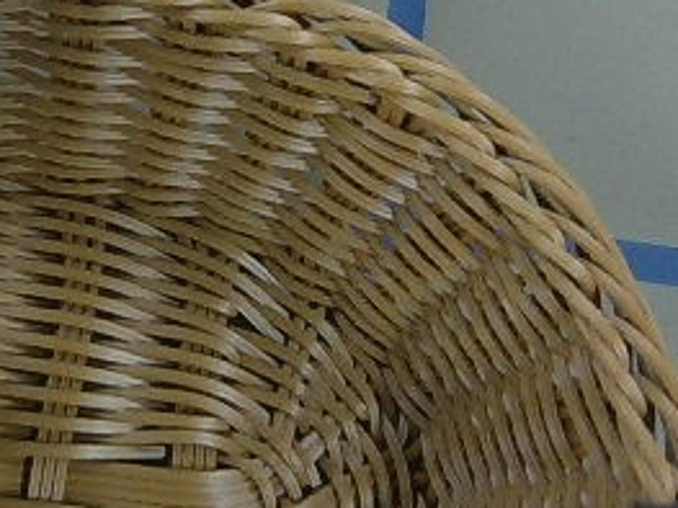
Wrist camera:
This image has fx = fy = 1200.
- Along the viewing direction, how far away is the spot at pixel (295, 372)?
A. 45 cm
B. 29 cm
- B
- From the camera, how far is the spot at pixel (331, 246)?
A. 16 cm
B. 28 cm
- B
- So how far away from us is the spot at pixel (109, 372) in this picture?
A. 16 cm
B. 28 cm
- B
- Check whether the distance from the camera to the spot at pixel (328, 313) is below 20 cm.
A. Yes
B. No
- B
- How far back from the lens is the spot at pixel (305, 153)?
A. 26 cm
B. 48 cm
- A
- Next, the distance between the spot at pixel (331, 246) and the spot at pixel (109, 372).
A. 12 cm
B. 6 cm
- B
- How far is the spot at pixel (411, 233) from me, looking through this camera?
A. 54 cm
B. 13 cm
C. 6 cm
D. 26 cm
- D
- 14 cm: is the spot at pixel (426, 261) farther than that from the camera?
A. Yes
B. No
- A
